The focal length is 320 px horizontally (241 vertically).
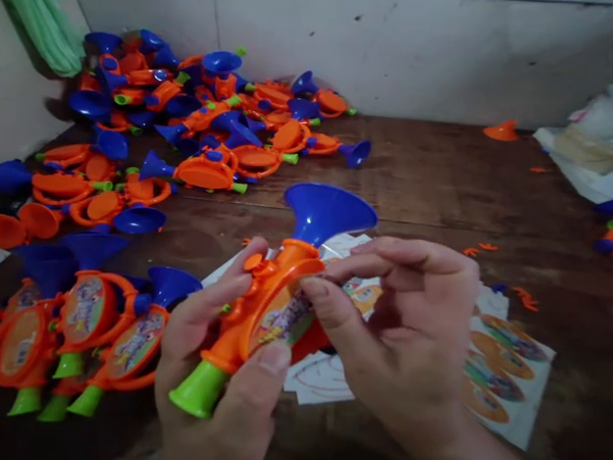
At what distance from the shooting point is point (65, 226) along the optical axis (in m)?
0.427

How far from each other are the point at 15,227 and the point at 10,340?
23.1cm

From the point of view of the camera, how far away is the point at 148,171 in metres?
0.442

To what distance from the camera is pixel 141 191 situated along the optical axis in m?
0.472

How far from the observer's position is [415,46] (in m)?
0.591

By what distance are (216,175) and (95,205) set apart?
0.606 ft

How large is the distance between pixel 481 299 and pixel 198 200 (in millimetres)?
439

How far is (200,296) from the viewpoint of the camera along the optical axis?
0.517 ft

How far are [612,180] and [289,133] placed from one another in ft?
1.882

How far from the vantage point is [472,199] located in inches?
23.04

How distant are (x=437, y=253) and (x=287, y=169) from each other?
0.470 m

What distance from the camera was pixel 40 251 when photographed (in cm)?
37.5

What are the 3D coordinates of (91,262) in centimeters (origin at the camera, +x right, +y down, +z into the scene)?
(-23.6, 4.9, 34.0)

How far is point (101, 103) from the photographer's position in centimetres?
52.7

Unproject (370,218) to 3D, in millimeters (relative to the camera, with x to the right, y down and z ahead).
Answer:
(40, -11, 212)

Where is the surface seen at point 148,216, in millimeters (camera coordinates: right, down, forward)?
(-228, -24, 444)

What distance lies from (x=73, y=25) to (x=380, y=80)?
619mm

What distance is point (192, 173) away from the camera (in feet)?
1.544
